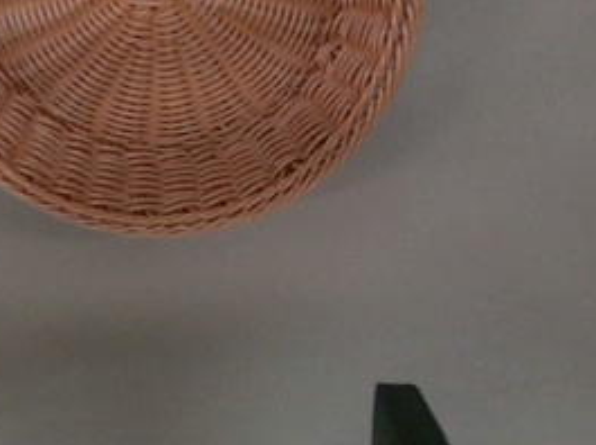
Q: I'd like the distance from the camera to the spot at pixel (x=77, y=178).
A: 515 mm
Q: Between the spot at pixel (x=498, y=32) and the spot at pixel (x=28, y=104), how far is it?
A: 291 mm
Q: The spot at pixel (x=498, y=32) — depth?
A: 541 mm
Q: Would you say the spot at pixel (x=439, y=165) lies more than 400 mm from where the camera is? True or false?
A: true
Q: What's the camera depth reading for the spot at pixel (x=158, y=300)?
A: 594 mm
